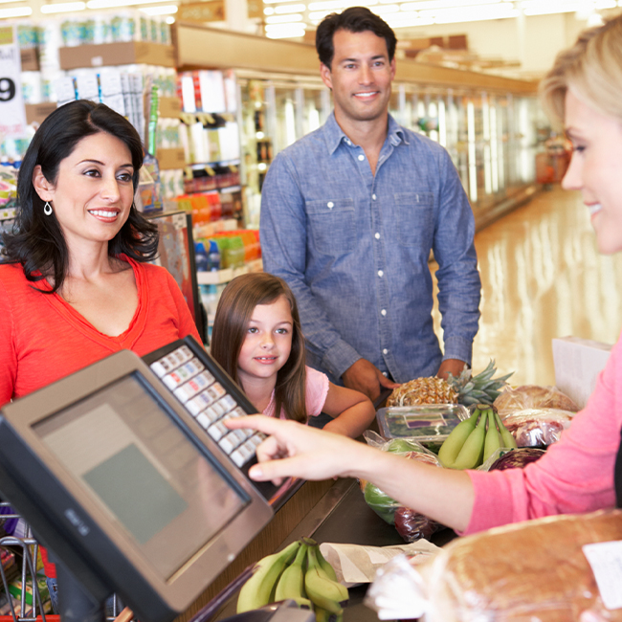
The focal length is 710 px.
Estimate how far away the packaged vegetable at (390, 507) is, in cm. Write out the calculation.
Opposite edges: (405, 438), (405, 541)
Real size ≈ 20.3 cm
Apparent size = 541 - 438 = 103 px
Depth = focal length × real size / apparent size = 710 × 20.3 / 103 = 139.9 cm
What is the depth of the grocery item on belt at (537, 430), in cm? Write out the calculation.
Opposite edges: (500, 416), (574, 415)
Real size ≈ 17.7 cm
Apparent size = √((574 - 500)² + (416 - 415)²) = 74 px
Depth = focal length × real size / apparent size = 710 × 17.7 / 74 = 169.8 cm
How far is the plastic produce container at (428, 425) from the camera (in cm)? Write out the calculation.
Opposite edges: (376, 418), (470, 415)
Real size ≈ 25.2 cm
Apparent size = √((470 - 376)² + (418 - 415)²) = 94 px
Depth = focal length × real size / apparent size = 710 × 25.2 / 94 = 190.3 cm
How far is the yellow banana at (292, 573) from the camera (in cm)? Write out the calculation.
Opposite edges: (302, 542), (307, 607)
Real size ≈ 9.9 cm
Apparent size = √((307 - 302)² + (607 - 542)²) = 65 px
Depth = focal length × real size / apparent size = 710 × 9.9 / 65 = 108.1 cm
